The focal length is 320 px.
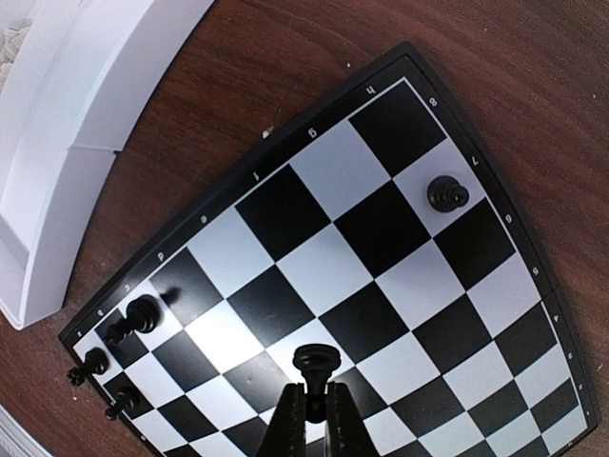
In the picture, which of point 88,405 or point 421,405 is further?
point 88,405

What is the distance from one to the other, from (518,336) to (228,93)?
0.638 ft

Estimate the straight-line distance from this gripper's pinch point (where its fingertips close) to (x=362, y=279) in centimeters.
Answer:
6.1

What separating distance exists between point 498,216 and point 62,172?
0.693 feet

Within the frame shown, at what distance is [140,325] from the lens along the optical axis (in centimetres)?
14.7

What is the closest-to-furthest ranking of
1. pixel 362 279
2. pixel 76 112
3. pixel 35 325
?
pixel 362 279 < pixel 76 112 < pixel 35 325

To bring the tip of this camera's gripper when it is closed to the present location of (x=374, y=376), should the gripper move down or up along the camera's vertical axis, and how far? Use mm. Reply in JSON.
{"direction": "down", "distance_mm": 20}

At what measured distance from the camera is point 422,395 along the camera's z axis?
144 millimetres

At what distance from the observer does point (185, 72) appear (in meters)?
0.154

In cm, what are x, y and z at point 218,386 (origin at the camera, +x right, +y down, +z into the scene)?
(-5.0, 8.7, 15.7)

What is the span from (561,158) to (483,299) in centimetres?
9.1

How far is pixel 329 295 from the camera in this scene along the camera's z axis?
0.143 m

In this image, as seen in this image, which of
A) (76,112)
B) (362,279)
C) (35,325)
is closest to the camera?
(362,279)

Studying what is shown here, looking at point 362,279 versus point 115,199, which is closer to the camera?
point 362,279

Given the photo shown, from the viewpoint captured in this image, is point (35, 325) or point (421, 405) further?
point (35, 325)

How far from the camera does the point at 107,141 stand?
0.480ft

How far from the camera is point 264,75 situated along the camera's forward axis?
0.150 metres

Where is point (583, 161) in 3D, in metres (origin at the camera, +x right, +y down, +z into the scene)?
(0.156, -0.037, 0.135)

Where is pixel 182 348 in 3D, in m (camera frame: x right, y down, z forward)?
(-0.068, 0.066, 0.156)

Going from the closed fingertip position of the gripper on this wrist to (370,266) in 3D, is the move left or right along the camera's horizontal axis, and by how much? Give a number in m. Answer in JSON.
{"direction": "right", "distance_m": 0.025}

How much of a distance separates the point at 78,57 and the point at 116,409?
228 millimetres

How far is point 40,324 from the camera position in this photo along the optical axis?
0.631ft

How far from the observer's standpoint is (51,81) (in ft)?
0.530

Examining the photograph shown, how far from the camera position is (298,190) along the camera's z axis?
13.9 centimetres

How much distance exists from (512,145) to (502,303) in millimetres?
80

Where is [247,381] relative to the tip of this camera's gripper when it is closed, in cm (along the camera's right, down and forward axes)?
(-3.4, 2.7, 6.2)

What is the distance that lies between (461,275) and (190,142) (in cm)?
15.0
